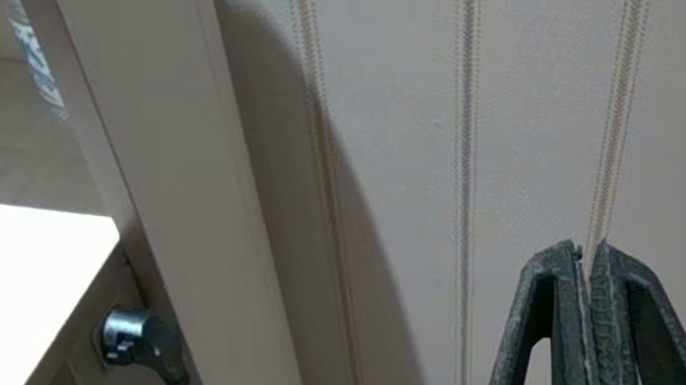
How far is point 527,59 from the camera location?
587 millimetres

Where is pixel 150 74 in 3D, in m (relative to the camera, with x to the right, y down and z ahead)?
(-0.100, -0.061, 0.487)

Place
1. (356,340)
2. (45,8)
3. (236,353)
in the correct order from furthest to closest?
(356,340) → (236,353) → (45,8)

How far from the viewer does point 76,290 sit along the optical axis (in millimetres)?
472

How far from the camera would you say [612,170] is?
62.6 centimetres

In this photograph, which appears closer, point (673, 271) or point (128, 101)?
point (128, 101)

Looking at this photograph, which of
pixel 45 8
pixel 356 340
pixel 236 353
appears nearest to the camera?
pixel 45 8

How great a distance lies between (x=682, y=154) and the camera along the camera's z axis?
0.599 metres

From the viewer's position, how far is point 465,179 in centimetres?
66.9

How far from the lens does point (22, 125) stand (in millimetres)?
595

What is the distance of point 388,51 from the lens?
24.24 inches

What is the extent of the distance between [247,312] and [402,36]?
239 millimetres

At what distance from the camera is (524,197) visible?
2.185ft

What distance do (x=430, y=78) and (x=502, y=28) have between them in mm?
68

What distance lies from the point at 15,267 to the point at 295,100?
25.1 cm

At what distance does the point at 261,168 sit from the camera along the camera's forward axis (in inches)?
28.35

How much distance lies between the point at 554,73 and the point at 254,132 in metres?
0.246

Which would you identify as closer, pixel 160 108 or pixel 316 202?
pixel 160 108

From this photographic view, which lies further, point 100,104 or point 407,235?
point 407,235

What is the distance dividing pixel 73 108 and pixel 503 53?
0.291m

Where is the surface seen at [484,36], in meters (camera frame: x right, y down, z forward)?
(0.099, -0.108, 0.585)

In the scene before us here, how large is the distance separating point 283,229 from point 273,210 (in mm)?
23

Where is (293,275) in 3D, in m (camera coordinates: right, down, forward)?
(-0.044, 0.079, 0.804)
